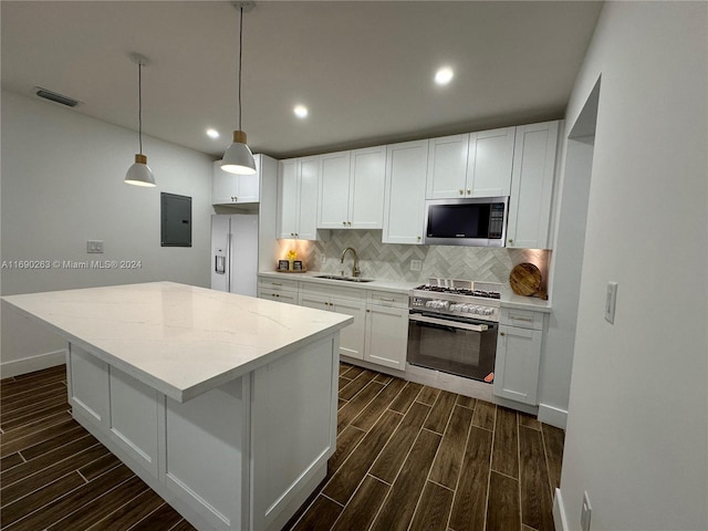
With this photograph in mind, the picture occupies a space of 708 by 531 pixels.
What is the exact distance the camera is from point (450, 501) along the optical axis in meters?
1.49

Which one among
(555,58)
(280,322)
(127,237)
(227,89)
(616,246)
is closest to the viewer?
(616,246)

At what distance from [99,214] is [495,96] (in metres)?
3.89

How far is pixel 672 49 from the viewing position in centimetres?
67

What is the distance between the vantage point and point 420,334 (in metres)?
2.67

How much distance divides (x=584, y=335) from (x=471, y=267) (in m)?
1.79

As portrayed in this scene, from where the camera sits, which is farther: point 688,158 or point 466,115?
point 466,115

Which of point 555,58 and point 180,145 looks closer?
point 555,58

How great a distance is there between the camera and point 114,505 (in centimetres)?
141

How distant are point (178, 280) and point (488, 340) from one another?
12.0ft

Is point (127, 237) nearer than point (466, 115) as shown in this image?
No

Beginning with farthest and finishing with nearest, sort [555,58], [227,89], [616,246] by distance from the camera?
[227,89] > [555,58] > [616,246]

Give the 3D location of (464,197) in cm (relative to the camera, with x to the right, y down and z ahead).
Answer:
(104, -64, 271)

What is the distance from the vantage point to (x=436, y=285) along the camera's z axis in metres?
3.03

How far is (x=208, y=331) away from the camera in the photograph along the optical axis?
1.25 m

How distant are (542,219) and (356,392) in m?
2.18

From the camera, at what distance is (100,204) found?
118 inches

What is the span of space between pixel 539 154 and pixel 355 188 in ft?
5.78

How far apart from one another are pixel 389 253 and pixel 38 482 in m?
3.13

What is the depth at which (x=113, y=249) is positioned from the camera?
123 inches

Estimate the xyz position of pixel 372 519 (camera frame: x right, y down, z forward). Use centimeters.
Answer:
(9, 122, 138)

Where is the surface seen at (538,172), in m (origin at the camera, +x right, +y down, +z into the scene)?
(1.54, -0.78, 2.40)

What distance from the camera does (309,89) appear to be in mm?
2201
